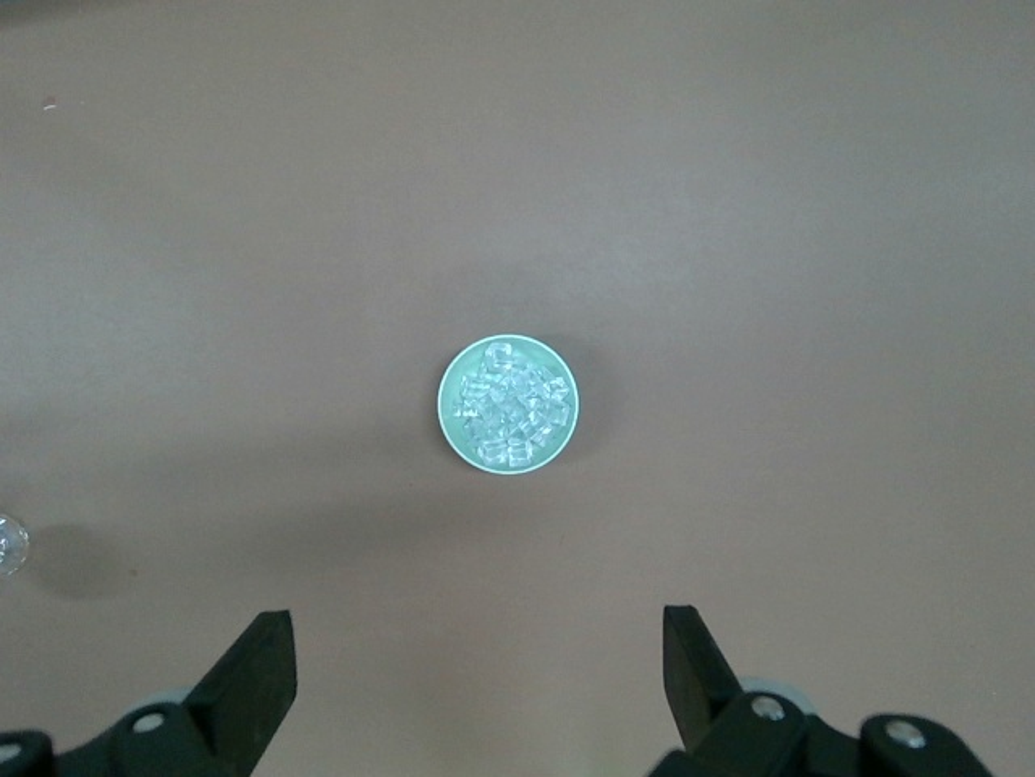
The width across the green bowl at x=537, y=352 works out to 13.4cm.
